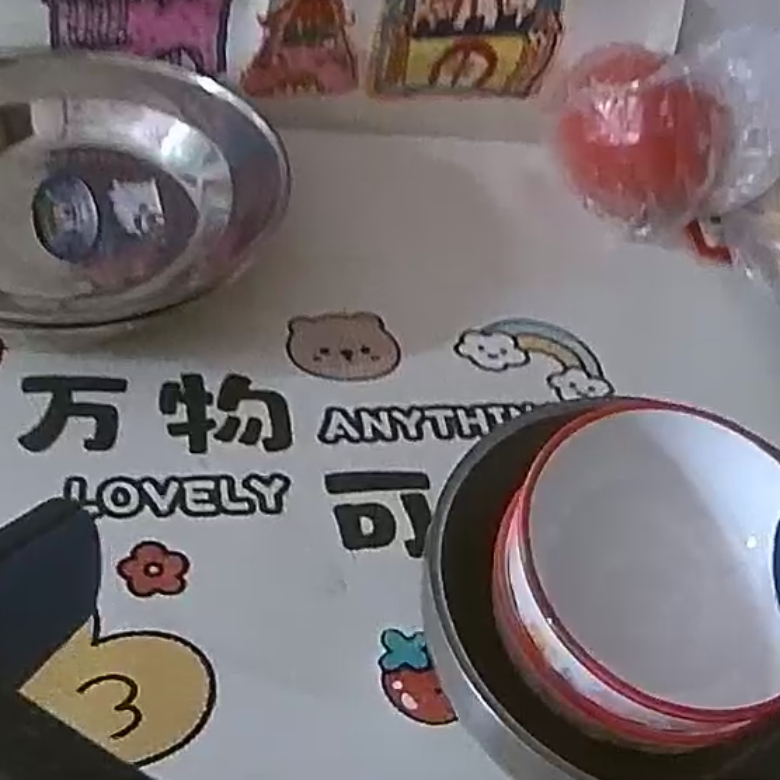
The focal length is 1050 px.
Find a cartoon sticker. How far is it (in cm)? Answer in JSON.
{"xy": [507, 344], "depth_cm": 38.0}
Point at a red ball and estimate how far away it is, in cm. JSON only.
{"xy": [639, 135], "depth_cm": 41.9}
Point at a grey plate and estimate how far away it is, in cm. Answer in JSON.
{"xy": [23, 192], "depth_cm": 36.7}
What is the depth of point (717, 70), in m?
0.440
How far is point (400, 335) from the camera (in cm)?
37.1
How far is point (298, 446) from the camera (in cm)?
32.0
